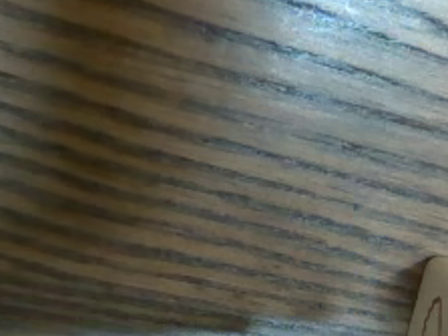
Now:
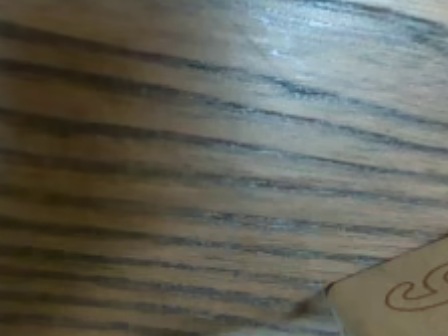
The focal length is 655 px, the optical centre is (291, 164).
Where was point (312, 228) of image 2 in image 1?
[437, 172]
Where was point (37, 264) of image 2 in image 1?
[164, 170]
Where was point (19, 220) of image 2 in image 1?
[154, 122]
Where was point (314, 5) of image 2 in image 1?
out of view
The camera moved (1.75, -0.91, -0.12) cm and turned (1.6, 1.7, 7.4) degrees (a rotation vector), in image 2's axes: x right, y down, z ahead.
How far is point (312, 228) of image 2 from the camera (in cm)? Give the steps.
Match in image 1: (437, 172)
Lens distortion: small
Without the rotation = (437, 172) rotated by (-1.6, -1.7, -7.4) degrees = (418, 173)
Shift in x = 418 - 312 = 106 px
Pixels from centre = 418 - 291 = 127 px
Depth = (focal length * move right - pixels from centre * move ahead) / shift = (655 * 1.75 - 127 * (-0.12)) / 106 = (1146.25 - (-15.24)) / 106 = 1161.49 / 106 = 11.0 cm
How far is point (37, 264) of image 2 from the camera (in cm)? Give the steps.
Match in image 1: (164, 170)
Lens distortion: small
Without the rotation = (164, 170) rotated by (-1.6, -1.7, -7.4) degrees = (147, 206)
Shift in x = 147 - 37 = 110 px
Pixels from centre = 147 - 291 = -144 px
Depth = (focal length * move right - pixels from centre * move ahead) / shift = (655 * 1.75 - (-144) * (-0.12)) / 110 = (1146.25 - 17.28) / 110 = 1128.97 / 110 = 10.3 cm
